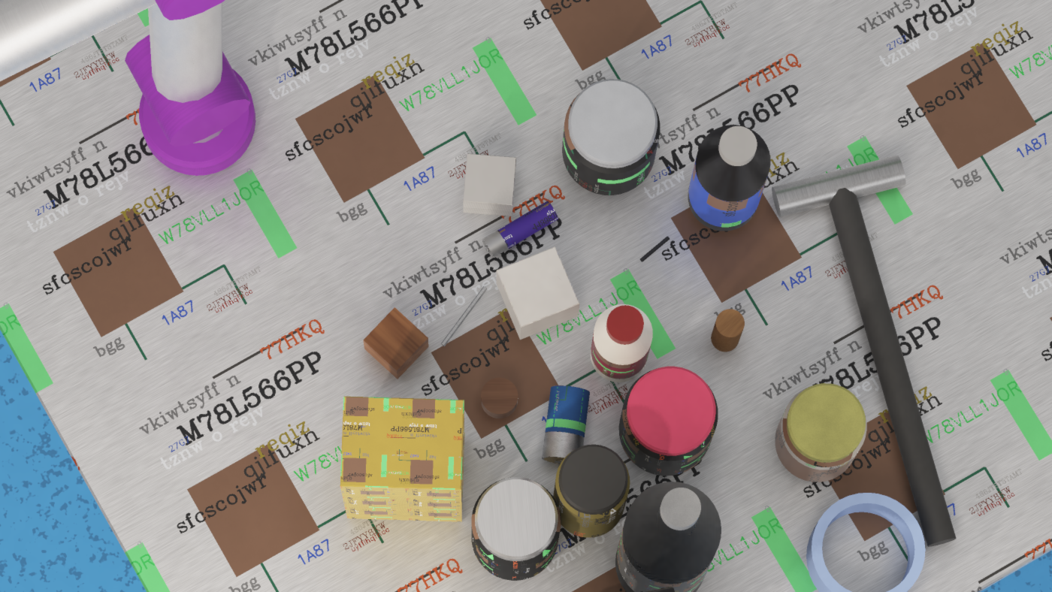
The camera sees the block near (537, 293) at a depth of 3.0 m.
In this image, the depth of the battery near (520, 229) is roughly 3.1 m.
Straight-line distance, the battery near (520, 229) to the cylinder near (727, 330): 0.2 m.
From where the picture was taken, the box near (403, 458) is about 2.9 m away.
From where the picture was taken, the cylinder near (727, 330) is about 3.0 m away.
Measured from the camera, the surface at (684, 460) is 3.0 m away.
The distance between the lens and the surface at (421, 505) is 3.0 m.
